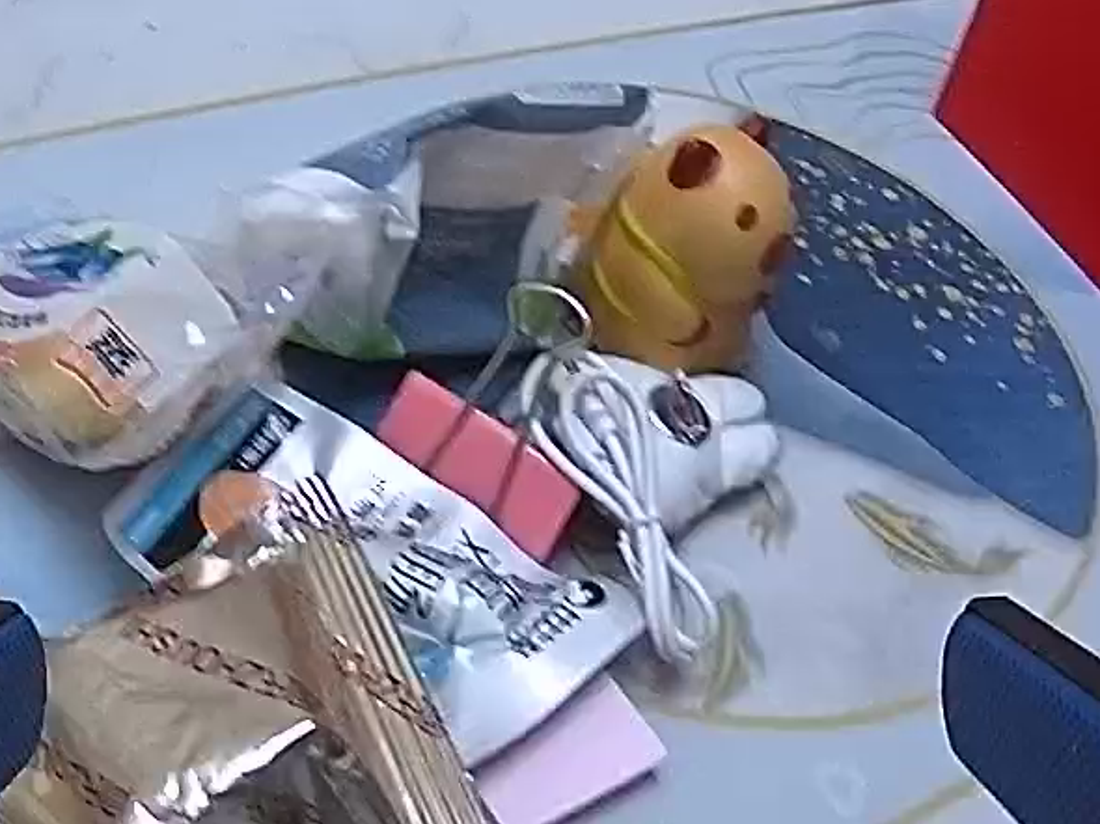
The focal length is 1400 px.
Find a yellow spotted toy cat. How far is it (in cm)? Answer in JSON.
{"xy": [687, 232], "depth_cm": 34.2}
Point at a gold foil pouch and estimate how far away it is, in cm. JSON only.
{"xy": [213, 746], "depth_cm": 23.4}
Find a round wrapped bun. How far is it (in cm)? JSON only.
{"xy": [92, 343], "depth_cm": 28.6}
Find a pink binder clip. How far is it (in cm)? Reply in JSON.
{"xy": [485, 465], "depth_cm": 32.6}
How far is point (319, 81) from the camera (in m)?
0.462
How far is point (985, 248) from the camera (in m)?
0.458
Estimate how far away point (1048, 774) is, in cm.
11.1
